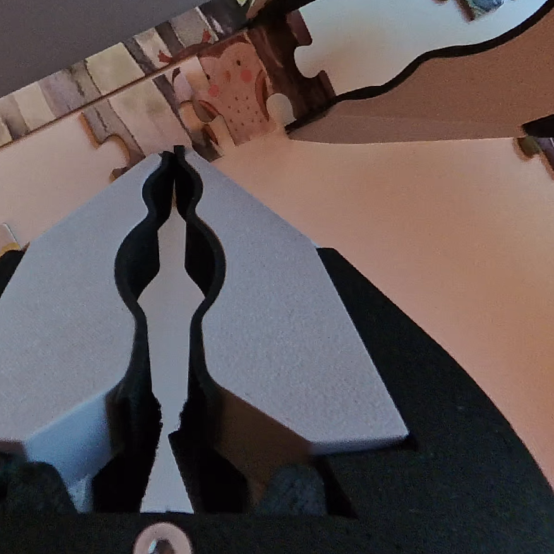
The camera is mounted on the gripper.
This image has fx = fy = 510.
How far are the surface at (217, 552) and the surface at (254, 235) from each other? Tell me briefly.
They're about 57 mm apart.
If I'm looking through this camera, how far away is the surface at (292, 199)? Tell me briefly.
The camera is 163 mm from the surface at (292, 199).
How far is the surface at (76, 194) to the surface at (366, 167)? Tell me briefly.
Best guess: 93 mm.
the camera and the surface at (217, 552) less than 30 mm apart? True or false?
False.
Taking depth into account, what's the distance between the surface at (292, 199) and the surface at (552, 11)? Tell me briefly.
approx 80 mm
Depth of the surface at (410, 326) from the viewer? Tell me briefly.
It's roughly 88 mm from the lens.
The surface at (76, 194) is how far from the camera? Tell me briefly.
That's 140 mm.
